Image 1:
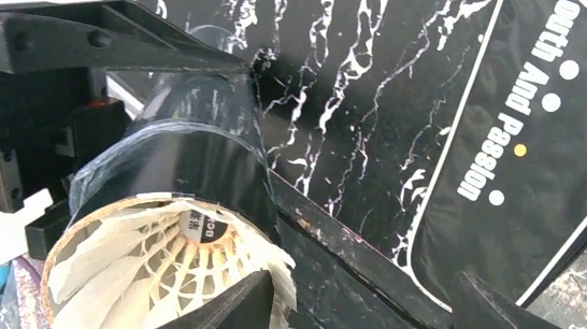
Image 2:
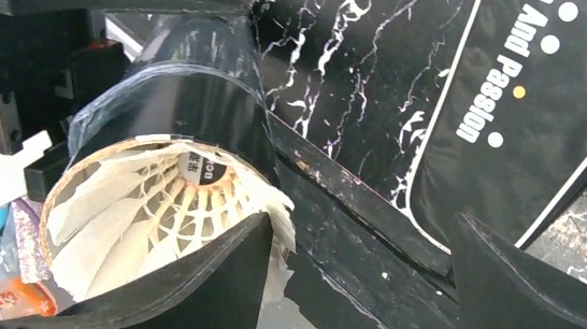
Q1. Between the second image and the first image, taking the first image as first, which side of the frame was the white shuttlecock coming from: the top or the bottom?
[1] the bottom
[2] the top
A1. 1

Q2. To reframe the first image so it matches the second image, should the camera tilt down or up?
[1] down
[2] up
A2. 1

